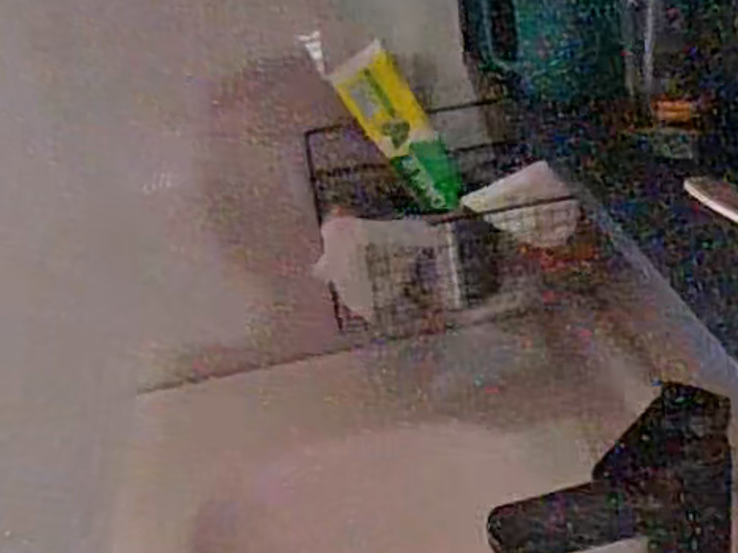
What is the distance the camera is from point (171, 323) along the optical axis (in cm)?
102.2

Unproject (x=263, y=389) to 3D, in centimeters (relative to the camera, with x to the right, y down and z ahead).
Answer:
(-8.6, 9.3, 81.6)

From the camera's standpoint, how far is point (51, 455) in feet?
3.395

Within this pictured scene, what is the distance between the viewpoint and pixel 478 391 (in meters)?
0.859

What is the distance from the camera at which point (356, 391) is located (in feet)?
2.731

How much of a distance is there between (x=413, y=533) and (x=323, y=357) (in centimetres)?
17.2

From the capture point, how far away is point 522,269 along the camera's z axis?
852mm

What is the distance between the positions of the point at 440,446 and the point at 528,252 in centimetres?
18.6

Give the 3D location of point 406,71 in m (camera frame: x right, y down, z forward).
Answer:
(0.034, -0.184, 0.880)

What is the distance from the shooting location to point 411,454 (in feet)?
2.782

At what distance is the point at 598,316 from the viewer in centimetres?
86.0

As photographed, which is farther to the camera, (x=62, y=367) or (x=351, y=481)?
(x=62, y=367)

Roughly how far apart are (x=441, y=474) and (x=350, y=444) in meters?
0.088

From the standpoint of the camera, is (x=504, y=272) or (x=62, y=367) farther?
(x=62, y=367)

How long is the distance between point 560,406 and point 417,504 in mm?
152

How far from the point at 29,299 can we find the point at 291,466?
350 millimetres

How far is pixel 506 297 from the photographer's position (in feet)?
2.806

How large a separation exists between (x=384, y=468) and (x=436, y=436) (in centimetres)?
5.3

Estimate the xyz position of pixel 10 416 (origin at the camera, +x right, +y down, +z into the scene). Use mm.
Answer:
(-360, 141, 1019)

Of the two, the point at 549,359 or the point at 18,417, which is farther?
the point at 18,417

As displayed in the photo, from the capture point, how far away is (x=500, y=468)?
0.866 m
